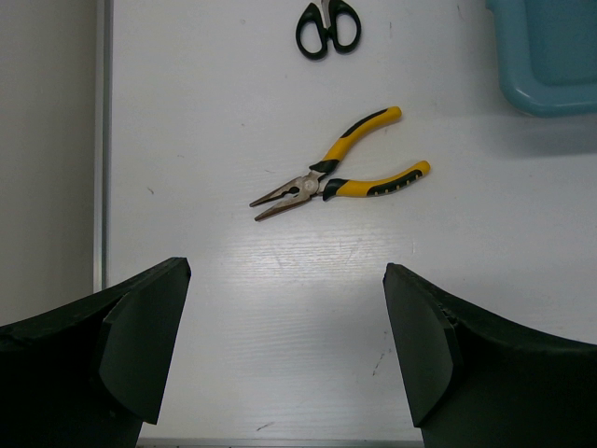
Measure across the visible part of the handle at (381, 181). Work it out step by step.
Real span ≈ 9.4 cm
Opposite edges: (323, 193), (428, 172)
Apparent span = sqrt((428 - 323)^2 + (193 - 172)^2) = 107 px
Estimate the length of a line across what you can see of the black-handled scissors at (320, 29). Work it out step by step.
Real span ≈ 6.4 cm
Opposite edges: (296, 35), (359, 21)
Apparent span = sqrt((359 - 296)^2 + (35 - 21)^2) = 65 px
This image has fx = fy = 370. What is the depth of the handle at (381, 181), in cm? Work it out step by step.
Distance = focal length * real span / apparent span = 370 * 9.4 / 107 = 32.5 cm
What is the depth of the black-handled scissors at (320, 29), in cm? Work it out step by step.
Distance = focal length * real span / apparent span = 370 * 6.4 / 65 = 36.4 cm
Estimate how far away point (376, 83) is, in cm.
34.6
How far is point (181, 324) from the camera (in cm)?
35.1
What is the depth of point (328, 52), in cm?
35.9
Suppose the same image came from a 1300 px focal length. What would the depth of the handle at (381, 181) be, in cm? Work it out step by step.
Distance = focal length * real span / apparent span = 1300 * 9.4 / 107 = 114.2 cm
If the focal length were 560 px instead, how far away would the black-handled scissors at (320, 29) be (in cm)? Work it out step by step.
Distance = focal length * real span / apparent span = 560 * 6.4 / 65 = 55.1 cm
